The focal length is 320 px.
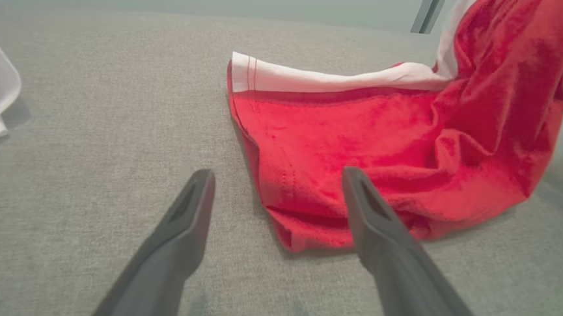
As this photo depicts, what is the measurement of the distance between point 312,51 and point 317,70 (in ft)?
0.143

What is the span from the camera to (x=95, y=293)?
5.71 inches

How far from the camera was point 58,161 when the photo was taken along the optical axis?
0.185 m

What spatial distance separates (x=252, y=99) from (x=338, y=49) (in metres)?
0.162

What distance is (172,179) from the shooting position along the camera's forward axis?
188 mm

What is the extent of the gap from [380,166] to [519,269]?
0.329ft

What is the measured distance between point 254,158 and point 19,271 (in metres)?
0.127

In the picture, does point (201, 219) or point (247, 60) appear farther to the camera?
point (247, 60)

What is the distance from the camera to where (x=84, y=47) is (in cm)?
28.1

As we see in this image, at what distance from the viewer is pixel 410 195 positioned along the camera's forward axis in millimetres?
182

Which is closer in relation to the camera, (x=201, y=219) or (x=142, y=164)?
(x=201, y=219)

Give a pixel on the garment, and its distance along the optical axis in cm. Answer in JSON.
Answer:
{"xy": [387, 134], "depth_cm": 22.5}

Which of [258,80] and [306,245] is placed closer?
[306,245]

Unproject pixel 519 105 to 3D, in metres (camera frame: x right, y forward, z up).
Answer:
(0.140, 0.186, 0.031)

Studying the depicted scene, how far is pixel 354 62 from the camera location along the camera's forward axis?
13.01 inches

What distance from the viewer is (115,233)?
0.163 metres

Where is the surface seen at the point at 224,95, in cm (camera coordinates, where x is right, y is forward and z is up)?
(-4.5, 25.3, 4.9)

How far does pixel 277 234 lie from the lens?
0.583 ft
